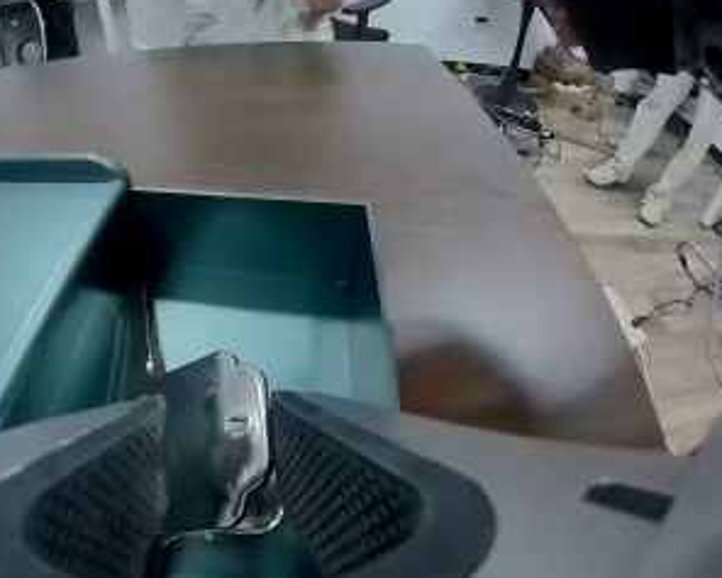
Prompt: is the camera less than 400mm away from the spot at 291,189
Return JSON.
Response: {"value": true}

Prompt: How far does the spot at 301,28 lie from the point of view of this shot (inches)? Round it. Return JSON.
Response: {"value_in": 22}

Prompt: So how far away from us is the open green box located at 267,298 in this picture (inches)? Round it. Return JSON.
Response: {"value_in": 8}

